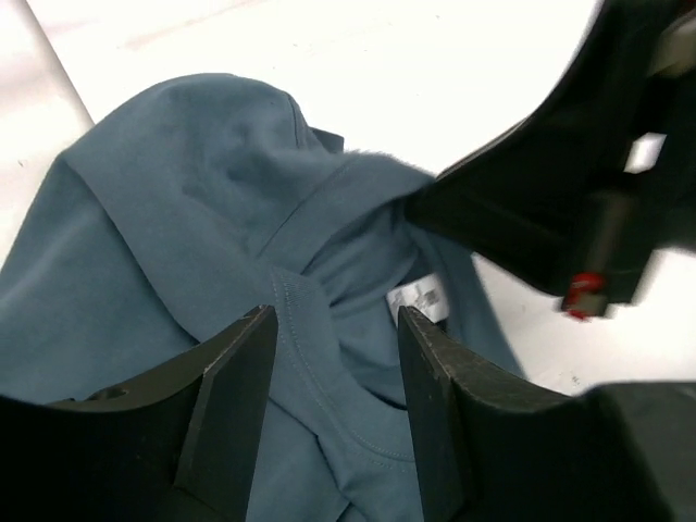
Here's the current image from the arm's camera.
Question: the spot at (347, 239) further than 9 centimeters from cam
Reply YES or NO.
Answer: YES

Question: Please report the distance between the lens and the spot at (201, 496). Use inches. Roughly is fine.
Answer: 3 inches

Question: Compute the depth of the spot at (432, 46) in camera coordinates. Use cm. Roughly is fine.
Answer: 28 centimeters

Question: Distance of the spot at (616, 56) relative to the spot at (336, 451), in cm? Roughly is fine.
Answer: 18 centimeters

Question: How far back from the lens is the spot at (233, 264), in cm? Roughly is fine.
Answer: 19 centimeters

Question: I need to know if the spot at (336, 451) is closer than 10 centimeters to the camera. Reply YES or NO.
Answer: NO

